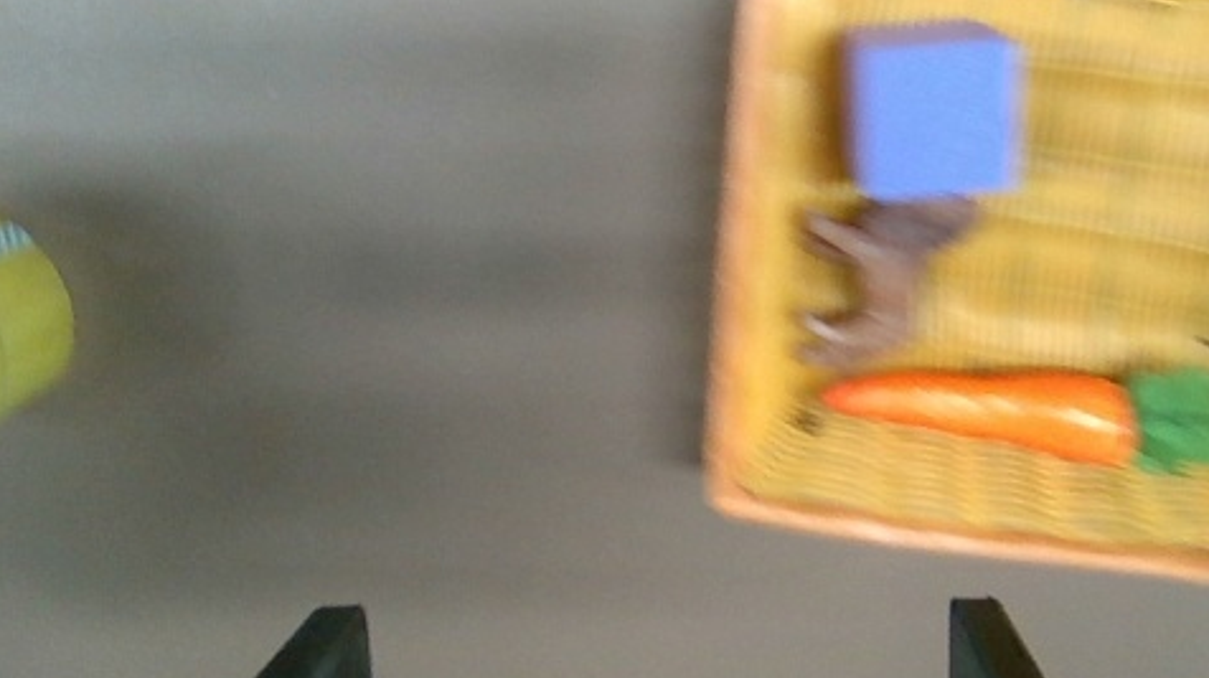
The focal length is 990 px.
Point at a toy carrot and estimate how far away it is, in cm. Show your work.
Pixel: (1184, 417)
Edge pixels: (1044, 373), (1045, 451)
Size in the image = √((1045 - 1044)² + (451 - 373)²) = 78 px
True size ≈ 3.7 cm
Depth = focal length × true size / size in the image = 990 × 3.7 / 78 = 47.0 cm
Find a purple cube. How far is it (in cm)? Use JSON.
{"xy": [935, 90], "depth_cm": 38.3}
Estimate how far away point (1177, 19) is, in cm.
43.2
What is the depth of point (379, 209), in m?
0.472
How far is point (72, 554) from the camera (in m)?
0.525
